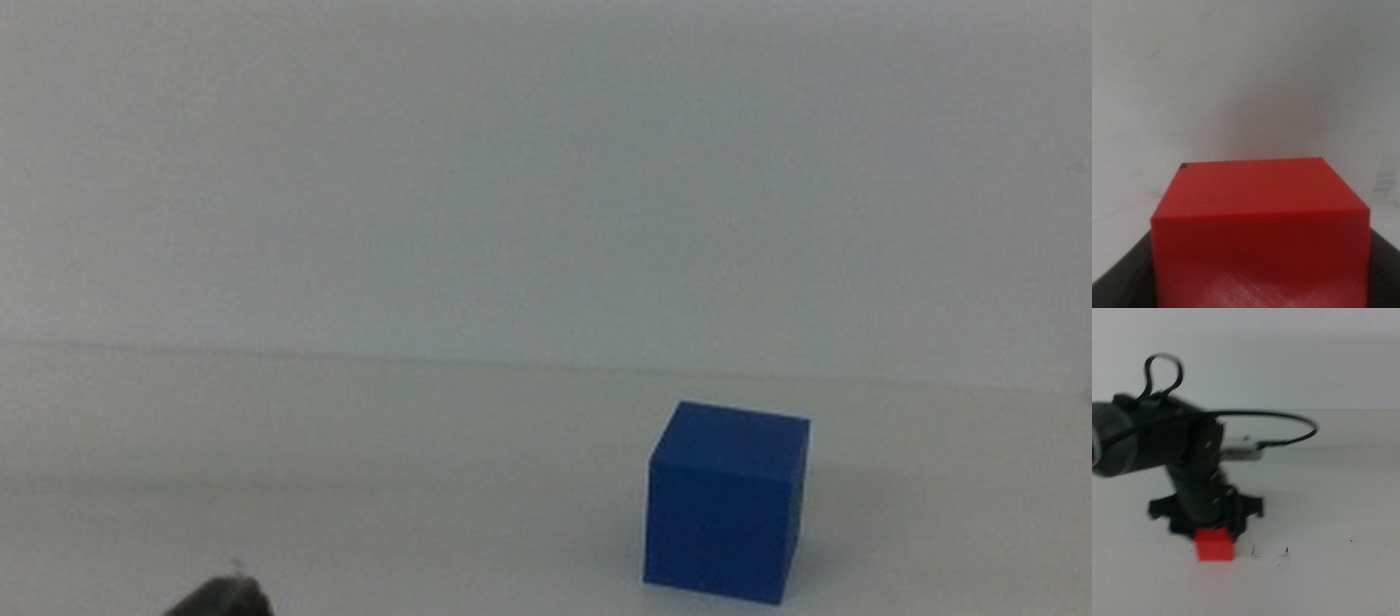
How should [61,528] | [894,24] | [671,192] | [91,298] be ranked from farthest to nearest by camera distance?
[91,298], [671,192], [894,24], [61,528]

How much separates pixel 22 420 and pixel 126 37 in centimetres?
17.8

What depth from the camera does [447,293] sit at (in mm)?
655

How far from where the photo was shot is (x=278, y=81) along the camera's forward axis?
623 millimetres

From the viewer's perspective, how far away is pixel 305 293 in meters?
0.662

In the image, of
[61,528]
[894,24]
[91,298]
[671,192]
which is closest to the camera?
[61,528]

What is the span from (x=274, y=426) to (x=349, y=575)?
5.11 inches

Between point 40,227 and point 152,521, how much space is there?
0.671 ft

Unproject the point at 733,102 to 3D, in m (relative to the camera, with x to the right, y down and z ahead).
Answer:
(0.085, -0.093, 0.607)

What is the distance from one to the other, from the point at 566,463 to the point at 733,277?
0.132 m

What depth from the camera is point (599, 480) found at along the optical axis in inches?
21.90

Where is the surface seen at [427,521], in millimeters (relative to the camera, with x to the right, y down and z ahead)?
(-46, 83, 524)

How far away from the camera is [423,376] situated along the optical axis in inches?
25.62

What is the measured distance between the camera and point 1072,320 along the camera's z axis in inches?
24.85

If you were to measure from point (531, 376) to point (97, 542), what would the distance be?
0.725 feet

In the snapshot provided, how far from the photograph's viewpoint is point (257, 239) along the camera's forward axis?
2.144 ft

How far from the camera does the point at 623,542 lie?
1.676 ft

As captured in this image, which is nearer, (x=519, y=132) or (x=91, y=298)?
(x=519, y=132)

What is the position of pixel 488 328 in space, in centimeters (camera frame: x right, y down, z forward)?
(-2.8, 1.0, 66.0)

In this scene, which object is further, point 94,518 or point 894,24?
point 894,24

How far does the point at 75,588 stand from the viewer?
1.579 ft

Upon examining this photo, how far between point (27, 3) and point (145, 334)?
0.164m

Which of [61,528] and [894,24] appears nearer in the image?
[61,528]
